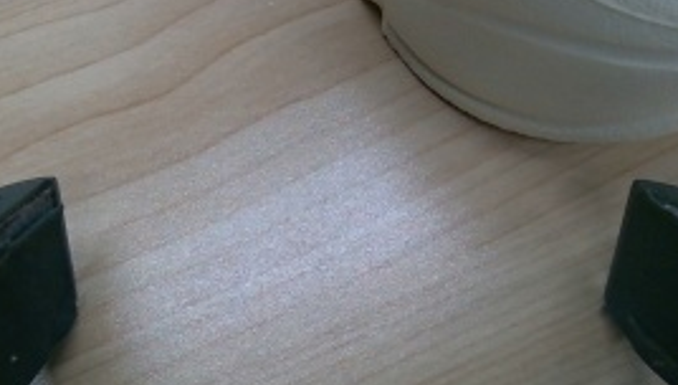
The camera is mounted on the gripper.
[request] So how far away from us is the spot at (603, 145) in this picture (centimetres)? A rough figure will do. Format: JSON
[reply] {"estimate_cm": 12}
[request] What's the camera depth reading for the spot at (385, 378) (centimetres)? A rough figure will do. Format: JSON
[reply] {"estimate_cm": 10}
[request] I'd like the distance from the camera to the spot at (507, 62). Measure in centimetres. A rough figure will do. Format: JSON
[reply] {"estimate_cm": 10}
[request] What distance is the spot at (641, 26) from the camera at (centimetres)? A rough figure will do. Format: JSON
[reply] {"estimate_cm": 9}
